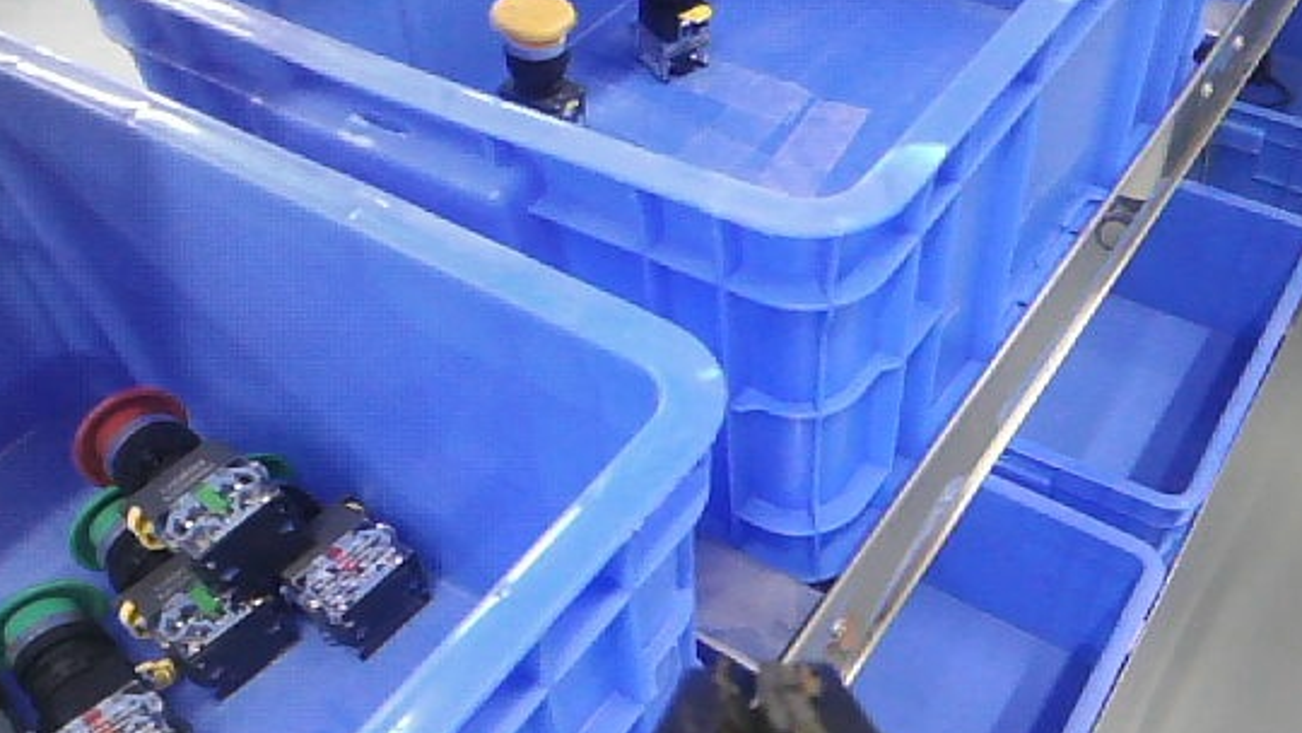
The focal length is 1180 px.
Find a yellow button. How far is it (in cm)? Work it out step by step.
Pixel: (534, 18)
Opposite edges: (490, 18), (575, 18)
Span in the image = 575 - 490 = 85 px
Real span: about 3.7 cm
Depth = focal length * real span / span in the image = 1180 * 3.7 / 85 = 51.4 cm
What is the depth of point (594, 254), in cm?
35.5
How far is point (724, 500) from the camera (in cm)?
41.6
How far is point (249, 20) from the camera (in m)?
0.37
